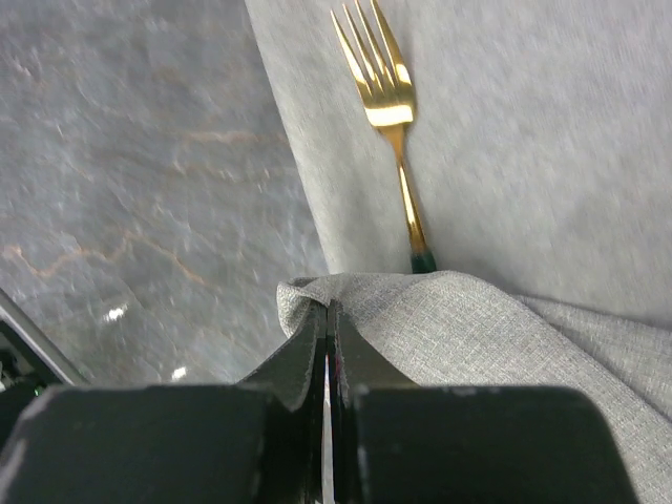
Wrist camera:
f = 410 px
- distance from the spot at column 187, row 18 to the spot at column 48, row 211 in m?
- That's roughly 0.214 m.
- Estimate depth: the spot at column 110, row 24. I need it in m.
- 0.257 m or so.
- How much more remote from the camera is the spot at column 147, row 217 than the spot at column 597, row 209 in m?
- I'd say 0.125 m.
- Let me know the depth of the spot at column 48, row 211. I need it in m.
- Maybe 0.339 m.
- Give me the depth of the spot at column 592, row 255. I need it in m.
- I'd estimate 0.163 m.
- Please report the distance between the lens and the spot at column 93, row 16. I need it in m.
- The camera is 0.262 m from the spot at column 93, row 16.
